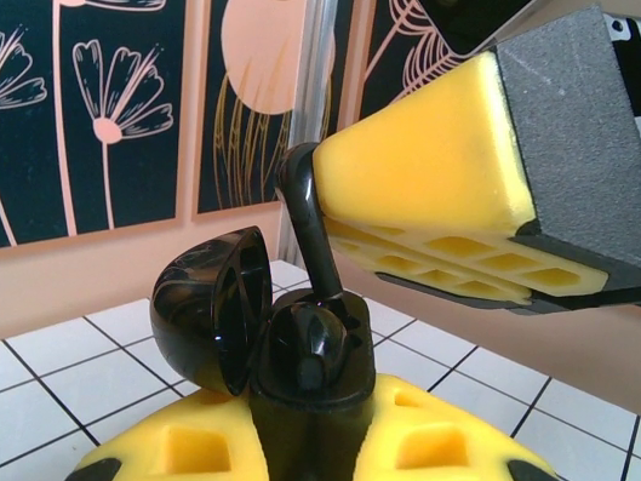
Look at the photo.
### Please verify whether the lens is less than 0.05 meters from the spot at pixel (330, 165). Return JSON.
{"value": false}

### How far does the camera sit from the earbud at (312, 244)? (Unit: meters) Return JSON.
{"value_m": 0.093}

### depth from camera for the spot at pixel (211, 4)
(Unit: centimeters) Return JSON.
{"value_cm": 66.9}

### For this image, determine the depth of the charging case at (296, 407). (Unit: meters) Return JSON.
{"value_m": 0.070}

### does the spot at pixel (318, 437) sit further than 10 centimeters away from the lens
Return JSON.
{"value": false}

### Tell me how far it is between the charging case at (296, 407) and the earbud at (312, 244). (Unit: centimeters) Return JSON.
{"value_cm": 3.3}

